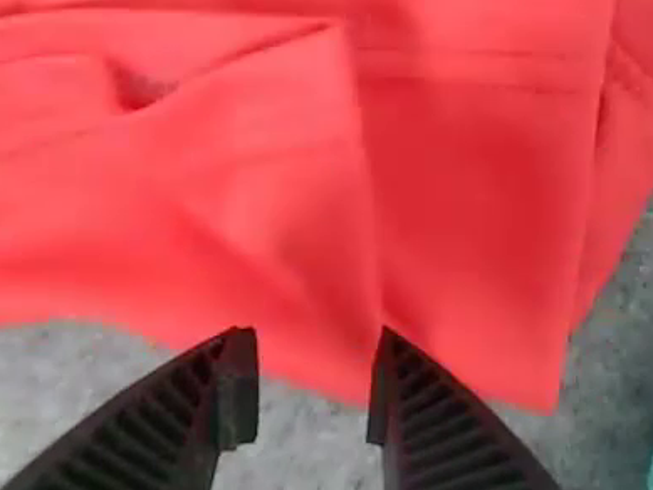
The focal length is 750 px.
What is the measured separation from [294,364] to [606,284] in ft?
0.253

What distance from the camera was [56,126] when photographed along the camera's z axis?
0.144 m

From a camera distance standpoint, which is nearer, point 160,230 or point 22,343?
point 160,230

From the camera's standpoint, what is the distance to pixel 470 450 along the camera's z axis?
10.2cm

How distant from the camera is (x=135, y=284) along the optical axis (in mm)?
160

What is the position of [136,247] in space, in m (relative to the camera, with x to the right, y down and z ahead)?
(-0.040, 0.001, 0.159)

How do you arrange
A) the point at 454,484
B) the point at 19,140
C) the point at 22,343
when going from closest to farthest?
1. the point at 454,484
2. the point at 19,140
3. the point at 22,343

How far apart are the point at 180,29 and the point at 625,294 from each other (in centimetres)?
11.8

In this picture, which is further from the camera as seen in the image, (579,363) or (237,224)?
(579,363)

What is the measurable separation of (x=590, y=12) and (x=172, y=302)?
102 millimetres

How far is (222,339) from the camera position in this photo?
0.128m

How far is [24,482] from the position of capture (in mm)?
91

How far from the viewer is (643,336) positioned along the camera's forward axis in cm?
18.6

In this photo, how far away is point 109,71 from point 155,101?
1.0cm

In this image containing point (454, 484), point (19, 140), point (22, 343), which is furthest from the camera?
point (22, 343)

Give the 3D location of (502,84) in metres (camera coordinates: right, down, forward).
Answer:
(0.035, -0.032, 0.150)

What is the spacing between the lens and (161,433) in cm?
10.5

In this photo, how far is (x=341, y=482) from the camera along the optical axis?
0.639ft

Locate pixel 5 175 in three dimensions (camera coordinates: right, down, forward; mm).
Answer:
(-63, -14, 146)

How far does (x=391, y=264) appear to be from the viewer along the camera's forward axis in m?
0.160

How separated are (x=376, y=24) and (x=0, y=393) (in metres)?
0.123

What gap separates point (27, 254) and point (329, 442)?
0.283ft

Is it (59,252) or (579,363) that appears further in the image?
(579,363)
